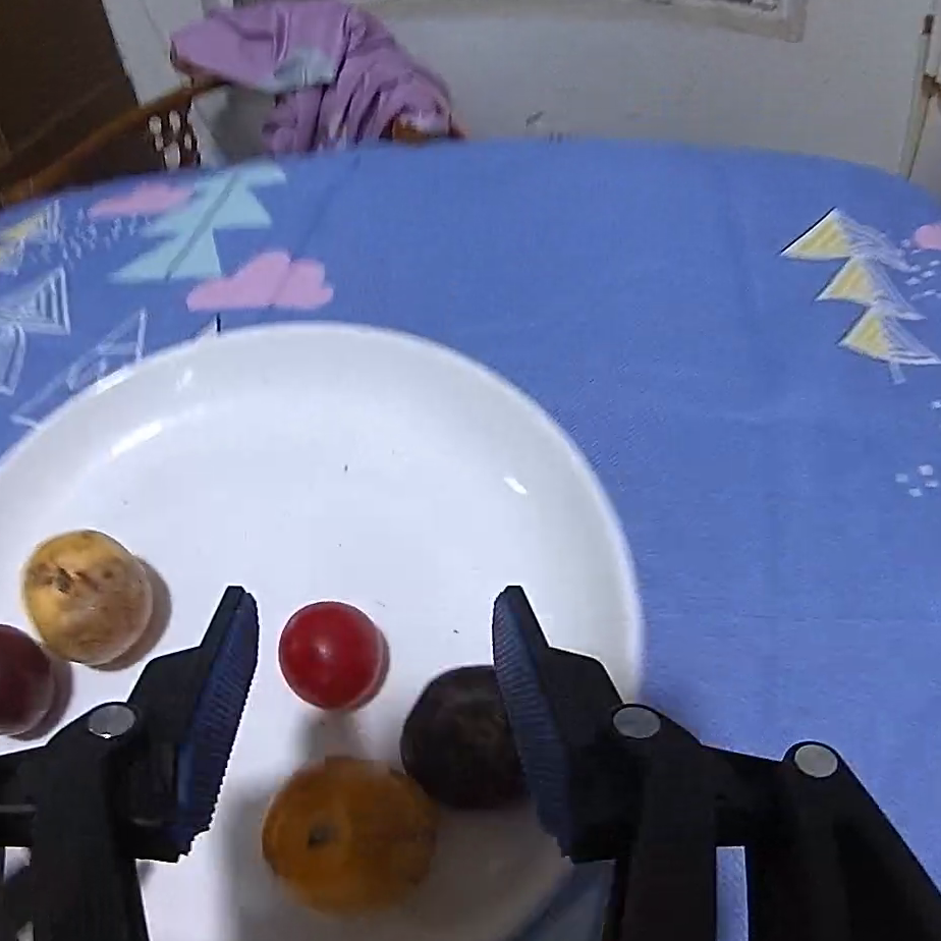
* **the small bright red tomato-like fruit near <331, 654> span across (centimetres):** 3.2
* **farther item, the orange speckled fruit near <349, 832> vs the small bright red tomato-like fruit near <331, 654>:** small bright red tomato-like fruit
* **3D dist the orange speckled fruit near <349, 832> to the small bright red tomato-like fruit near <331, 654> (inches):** 2.1
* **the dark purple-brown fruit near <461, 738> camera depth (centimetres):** 14.7
